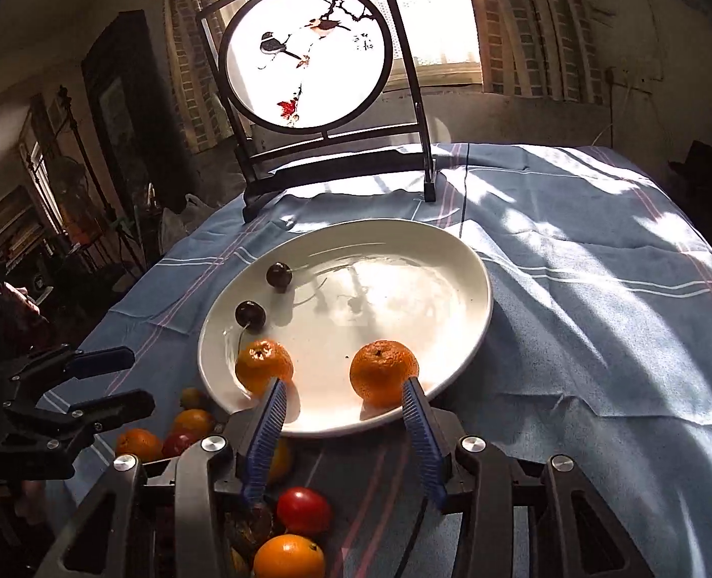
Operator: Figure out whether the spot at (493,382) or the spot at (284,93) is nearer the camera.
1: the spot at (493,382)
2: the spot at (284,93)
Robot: 1
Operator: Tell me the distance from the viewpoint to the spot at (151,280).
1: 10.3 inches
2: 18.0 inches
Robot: 2
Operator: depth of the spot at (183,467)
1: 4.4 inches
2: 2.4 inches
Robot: 2
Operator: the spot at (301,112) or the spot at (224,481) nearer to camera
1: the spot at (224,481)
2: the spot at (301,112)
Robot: 1
